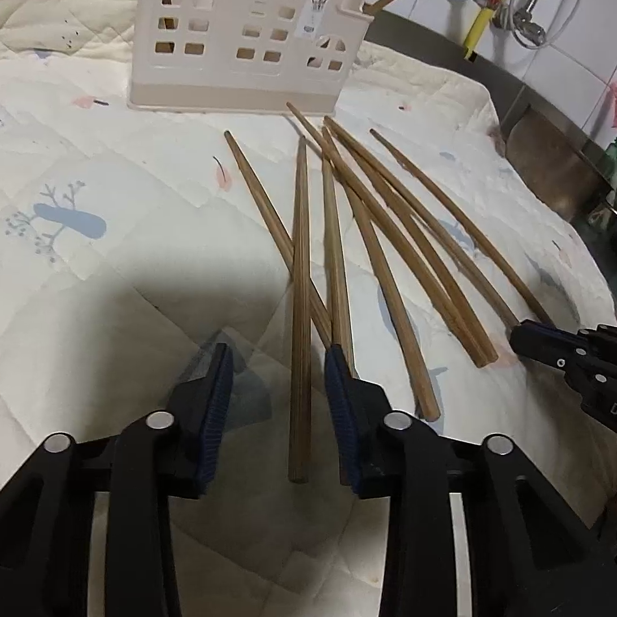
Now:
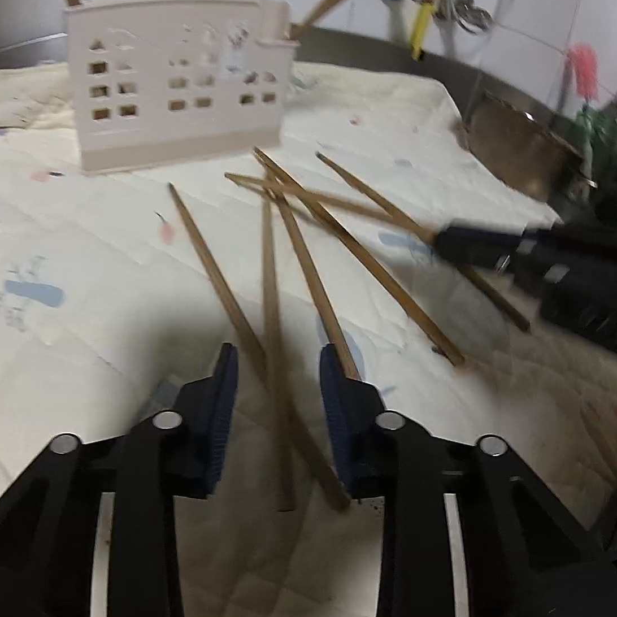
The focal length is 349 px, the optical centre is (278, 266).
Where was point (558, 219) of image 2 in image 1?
[580, 240]
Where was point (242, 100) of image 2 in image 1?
[309, 62]
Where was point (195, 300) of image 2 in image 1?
[253, 250]
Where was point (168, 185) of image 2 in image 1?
[225, 132]
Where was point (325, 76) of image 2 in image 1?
[381, 57]
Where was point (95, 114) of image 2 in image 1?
[158, 47]
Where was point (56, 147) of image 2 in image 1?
[101, 78]
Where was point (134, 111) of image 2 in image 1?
[201, 50]
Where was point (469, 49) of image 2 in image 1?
[517, 60]
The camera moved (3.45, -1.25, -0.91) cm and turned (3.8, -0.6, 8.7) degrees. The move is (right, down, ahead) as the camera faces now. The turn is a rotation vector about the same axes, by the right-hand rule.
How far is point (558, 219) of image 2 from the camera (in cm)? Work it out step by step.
In image 1: (580, 240)
Lens distortion: too large to triangulate
Estimated depth ≈ 35.2 cm
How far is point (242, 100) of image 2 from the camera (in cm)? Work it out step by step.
In image 1: (309, 62)
Lens distortion: too large to triangulate
Estimated depth ≈ 27.7 cm
